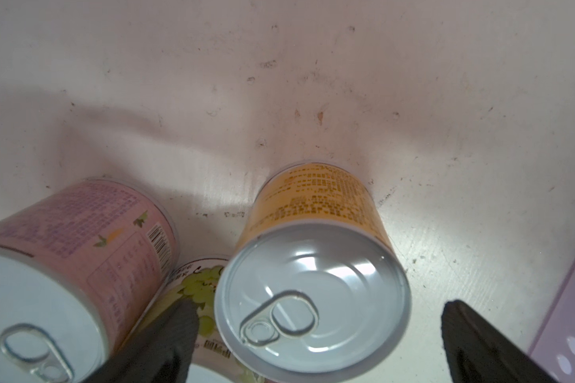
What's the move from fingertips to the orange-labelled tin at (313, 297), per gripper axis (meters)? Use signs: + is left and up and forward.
[+0.002, +0.000, +0.007]

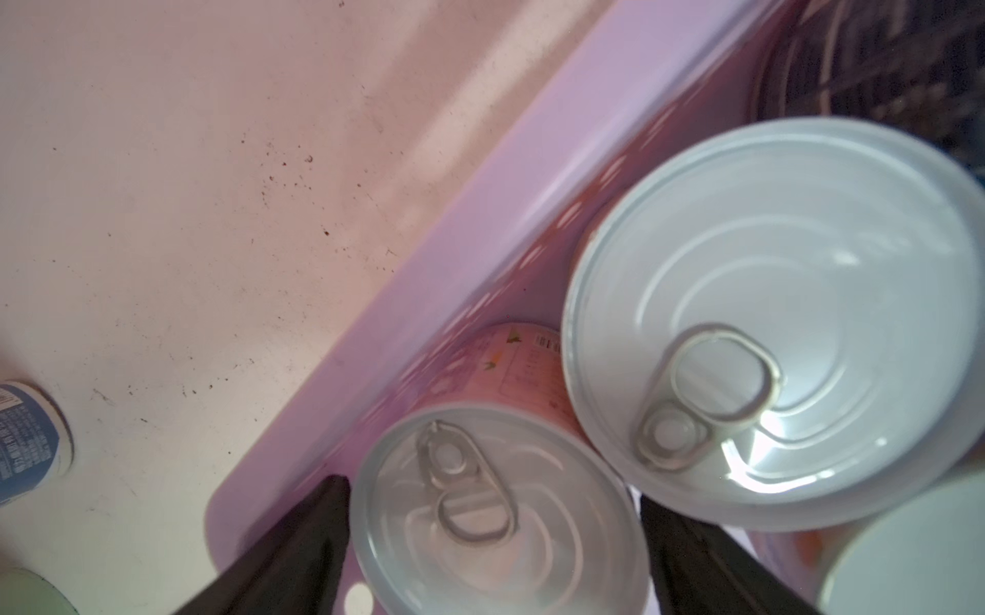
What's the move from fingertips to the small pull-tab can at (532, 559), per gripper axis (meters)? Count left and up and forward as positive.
[-0.010, -0.004, -0.013]

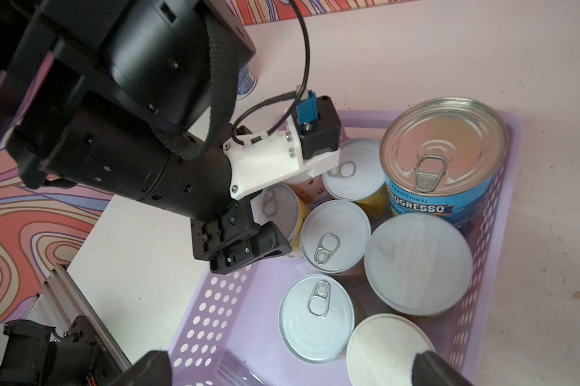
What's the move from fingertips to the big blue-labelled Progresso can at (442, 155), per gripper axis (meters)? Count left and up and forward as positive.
[-0.114, +0.045, +0.136]

